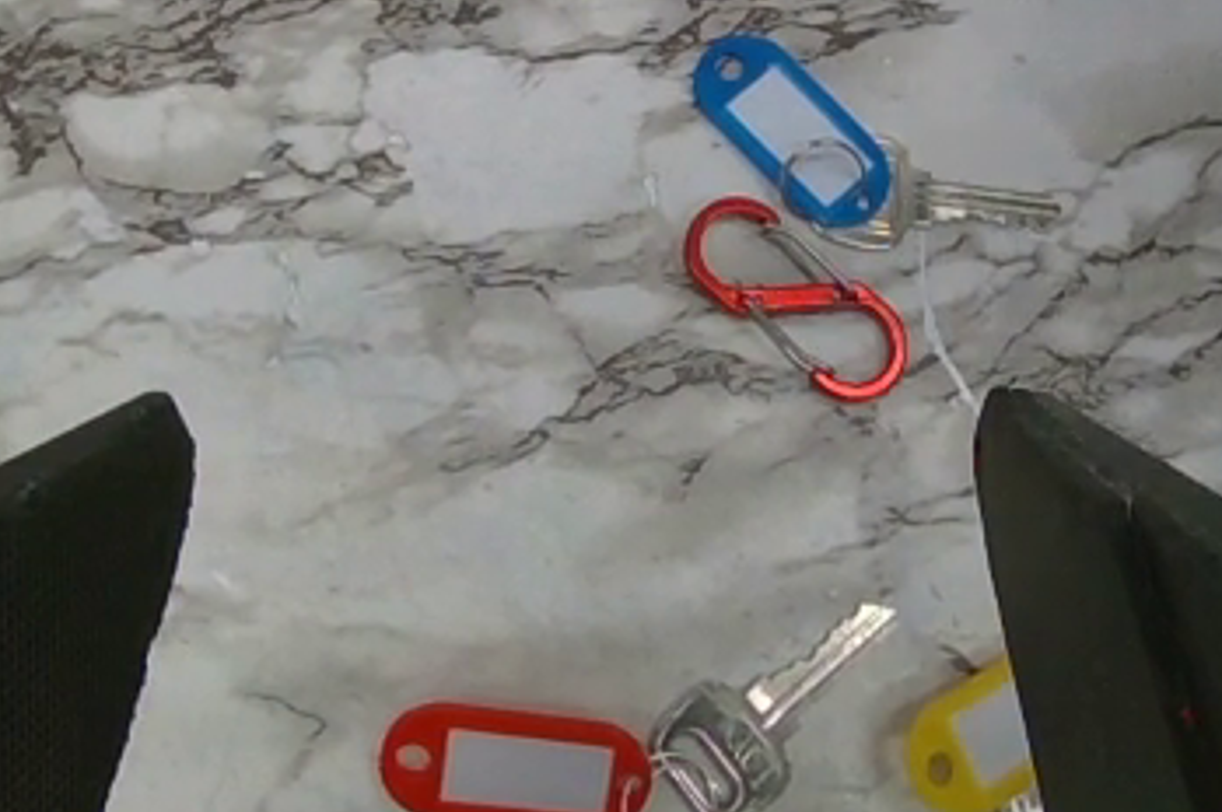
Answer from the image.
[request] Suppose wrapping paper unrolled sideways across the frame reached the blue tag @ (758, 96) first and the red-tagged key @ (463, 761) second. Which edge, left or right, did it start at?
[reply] Right
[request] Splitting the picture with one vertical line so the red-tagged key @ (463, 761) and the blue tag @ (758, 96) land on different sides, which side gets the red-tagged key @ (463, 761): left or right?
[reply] Left
